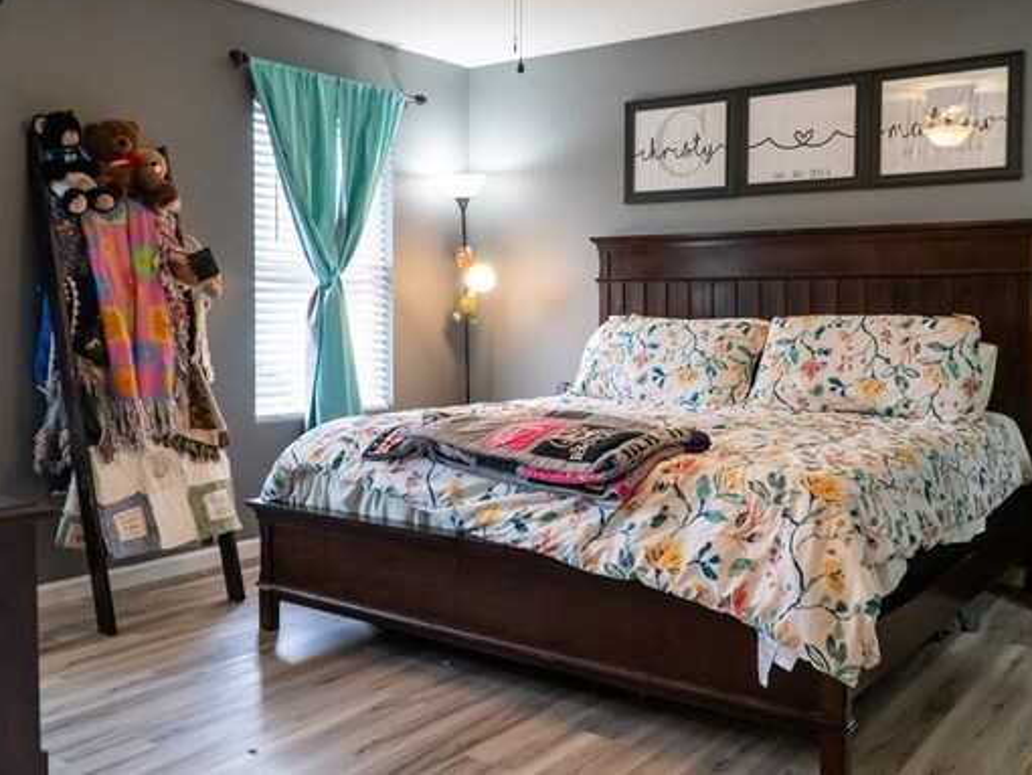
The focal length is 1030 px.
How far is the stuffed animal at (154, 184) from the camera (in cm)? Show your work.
Edges: (142, 147), (162, 213)
True size ≈ 26.0 cm
Size in the image = √((162 - 142)² + (213 - 147)²) = 69 px
Distance = focal length · true size / size in the image = 1030 · 26.0 / 69 = 388.1 cm
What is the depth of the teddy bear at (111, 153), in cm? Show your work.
Edges: (116, 119), (116, 197)
True size ≈ 28.8 cm
Size in the image = 197 - 119 = 78 px
Distance = focal length · true size / size in the image = 1030 · 28.8 / 78 = 380.3 cm
